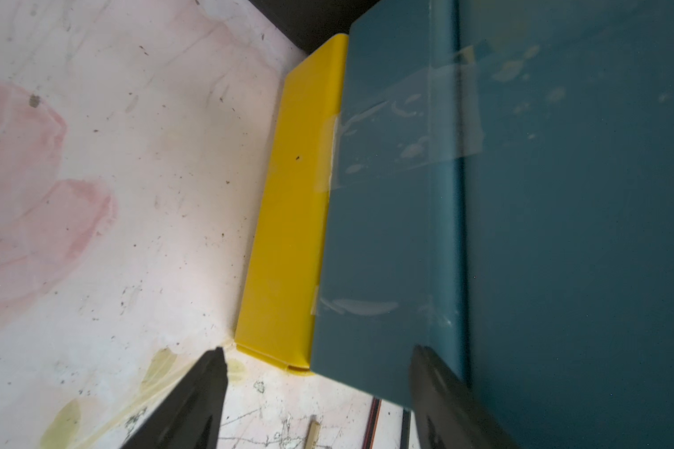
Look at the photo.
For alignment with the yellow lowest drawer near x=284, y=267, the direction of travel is left.
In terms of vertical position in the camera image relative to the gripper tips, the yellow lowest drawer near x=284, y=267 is further up.
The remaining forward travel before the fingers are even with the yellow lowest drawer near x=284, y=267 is 8 cm.
